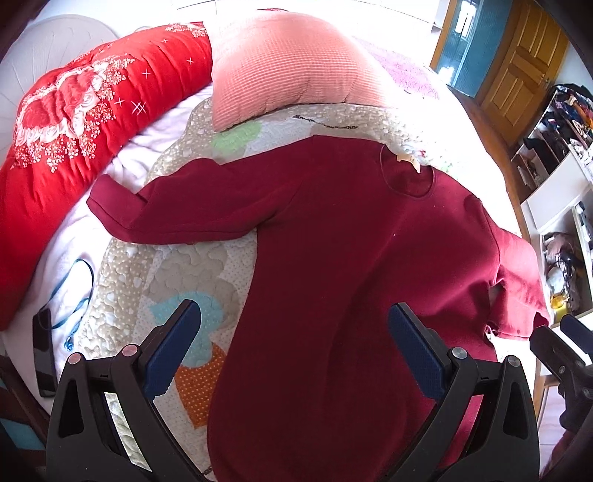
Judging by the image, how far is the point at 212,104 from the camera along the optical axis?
1.091ft

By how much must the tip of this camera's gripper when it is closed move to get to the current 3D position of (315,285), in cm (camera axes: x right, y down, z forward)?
(2.4, 1.1, 11.2)

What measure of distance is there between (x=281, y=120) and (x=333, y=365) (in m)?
0.386

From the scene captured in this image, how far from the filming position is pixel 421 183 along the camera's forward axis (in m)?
0.317

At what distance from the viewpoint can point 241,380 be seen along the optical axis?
0.637ft

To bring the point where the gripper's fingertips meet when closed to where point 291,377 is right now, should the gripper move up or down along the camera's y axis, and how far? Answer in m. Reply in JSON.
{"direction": "down", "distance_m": 0.099}

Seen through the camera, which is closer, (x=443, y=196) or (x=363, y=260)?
(x=363, y=260)

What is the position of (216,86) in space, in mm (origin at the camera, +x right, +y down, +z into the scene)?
(-139, -281, 325)

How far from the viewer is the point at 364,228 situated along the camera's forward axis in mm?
277

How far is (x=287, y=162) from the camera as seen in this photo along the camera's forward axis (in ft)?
1.055

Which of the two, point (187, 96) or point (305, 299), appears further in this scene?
point (187, 96)

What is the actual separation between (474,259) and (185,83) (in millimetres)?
645

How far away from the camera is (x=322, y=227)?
0.274 meters

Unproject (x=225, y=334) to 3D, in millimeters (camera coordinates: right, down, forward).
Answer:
(-75, 100, 228)

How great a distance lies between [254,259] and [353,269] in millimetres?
116

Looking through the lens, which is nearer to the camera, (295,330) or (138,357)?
(138,357)

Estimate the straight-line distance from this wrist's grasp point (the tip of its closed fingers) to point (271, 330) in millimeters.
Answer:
107

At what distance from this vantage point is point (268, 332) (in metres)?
0.219

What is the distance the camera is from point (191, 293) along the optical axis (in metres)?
0.247

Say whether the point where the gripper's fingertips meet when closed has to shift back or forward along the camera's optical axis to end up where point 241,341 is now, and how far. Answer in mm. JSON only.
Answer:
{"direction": "forward", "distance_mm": 83}

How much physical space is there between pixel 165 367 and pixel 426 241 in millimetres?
310

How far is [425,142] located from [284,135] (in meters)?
0.288

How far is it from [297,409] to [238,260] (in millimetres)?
180

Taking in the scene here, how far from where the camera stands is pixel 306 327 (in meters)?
0.222

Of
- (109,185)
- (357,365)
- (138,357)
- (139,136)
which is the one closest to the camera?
(138,357)

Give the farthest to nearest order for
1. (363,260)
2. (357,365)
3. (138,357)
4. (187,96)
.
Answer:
(187,96), (363,260), (357,365), (138,357)

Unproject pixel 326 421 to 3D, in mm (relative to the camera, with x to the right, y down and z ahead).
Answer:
(33, 179, 177)
